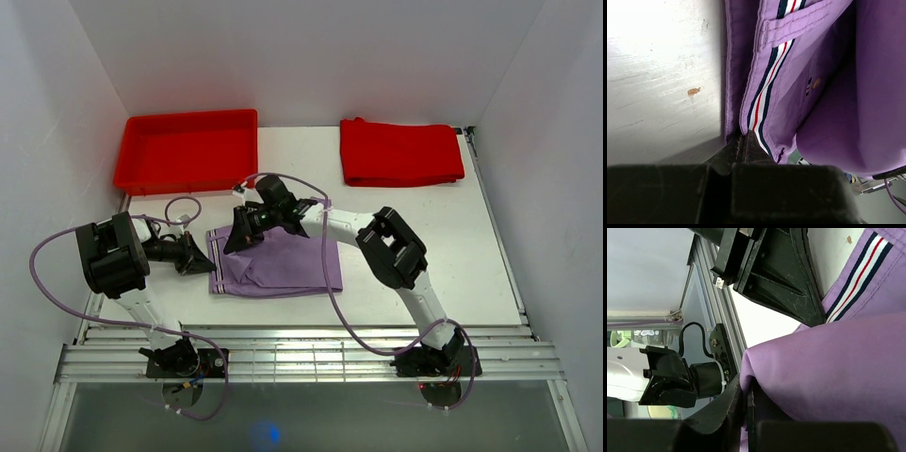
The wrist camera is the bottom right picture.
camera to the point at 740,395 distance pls 10.8 cm
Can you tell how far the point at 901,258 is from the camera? 14.4 cm
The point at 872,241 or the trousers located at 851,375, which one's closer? the trousers located at 851,375
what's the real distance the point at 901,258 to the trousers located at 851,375 8.2 cm
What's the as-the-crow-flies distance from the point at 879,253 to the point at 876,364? 8.3 cm
